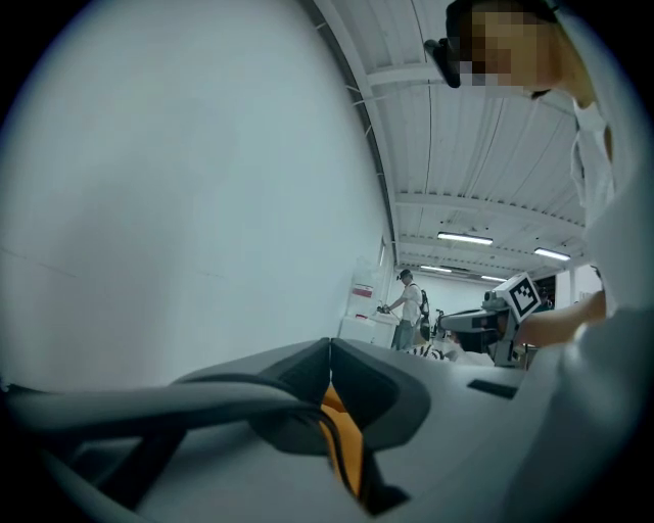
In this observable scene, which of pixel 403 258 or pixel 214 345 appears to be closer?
pixel 214 345

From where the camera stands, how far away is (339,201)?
3.514 feet

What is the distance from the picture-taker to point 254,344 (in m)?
0.561

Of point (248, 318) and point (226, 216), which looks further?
point (248, 318)

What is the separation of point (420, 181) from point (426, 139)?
77.4cm

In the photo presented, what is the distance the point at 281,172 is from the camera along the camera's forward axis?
57.6 centimetres

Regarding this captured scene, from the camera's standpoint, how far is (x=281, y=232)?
24.88 inches

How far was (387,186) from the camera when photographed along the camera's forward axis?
6.959 ft

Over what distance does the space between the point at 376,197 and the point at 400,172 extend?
0.570 m

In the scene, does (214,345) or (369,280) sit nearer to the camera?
(214,345)

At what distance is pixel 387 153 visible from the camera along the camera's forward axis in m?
1.559

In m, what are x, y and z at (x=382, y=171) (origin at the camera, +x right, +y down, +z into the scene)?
(0.779, -1.287, 1.899)

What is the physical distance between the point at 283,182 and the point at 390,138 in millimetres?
1775

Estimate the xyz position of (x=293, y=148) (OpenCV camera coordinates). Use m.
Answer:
(-0.151, -0.527, 0.606)

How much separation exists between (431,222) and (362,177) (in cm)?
248.0

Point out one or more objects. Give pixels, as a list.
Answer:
- person (408,306)

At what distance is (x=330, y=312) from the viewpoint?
116.2cm

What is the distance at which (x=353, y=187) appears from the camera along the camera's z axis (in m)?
1.259
